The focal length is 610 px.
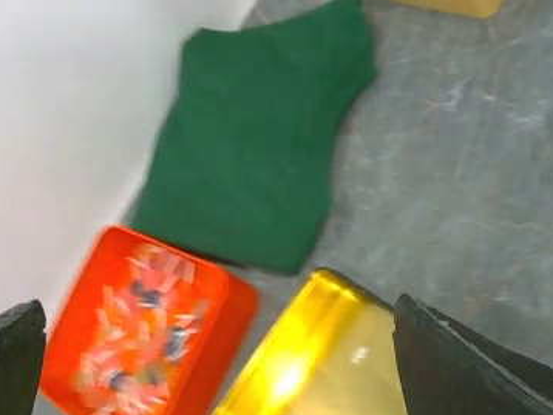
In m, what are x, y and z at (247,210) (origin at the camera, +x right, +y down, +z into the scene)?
(-0.028, 0.003, 0.577)

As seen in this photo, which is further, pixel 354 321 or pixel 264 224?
pixel 264 224

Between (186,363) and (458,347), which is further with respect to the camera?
(186,363)

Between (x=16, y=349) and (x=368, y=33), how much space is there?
20.69 inches

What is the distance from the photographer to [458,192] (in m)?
0.496

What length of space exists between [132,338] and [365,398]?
0.840ft

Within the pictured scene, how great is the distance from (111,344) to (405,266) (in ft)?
1.023

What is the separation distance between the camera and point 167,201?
0.636 metres

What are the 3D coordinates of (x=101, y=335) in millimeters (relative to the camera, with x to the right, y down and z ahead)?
(-186, 136, 622)

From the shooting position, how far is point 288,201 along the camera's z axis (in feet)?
1.823

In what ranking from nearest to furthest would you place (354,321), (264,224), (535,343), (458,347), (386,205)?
(458,347) → (535,343) → (354,321) → (386,205) → (264,224)

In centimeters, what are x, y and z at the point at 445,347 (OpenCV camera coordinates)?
(3.2, 2.7, 11.6)

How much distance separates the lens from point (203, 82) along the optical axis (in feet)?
2.181

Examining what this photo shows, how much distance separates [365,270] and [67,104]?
354 millimetres

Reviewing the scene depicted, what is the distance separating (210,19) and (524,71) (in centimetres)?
36.0

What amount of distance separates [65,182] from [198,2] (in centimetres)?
25.4

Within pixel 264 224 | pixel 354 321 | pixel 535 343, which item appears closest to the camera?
pixel 535 343

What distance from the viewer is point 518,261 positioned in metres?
0.449

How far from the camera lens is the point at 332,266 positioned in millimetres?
527

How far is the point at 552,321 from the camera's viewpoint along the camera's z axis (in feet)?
1.379

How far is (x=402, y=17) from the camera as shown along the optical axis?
1.971 ft

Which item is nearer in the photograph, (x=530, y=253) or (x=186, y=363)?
(x=530, y=253)

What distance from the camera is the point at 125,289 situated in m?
0.628
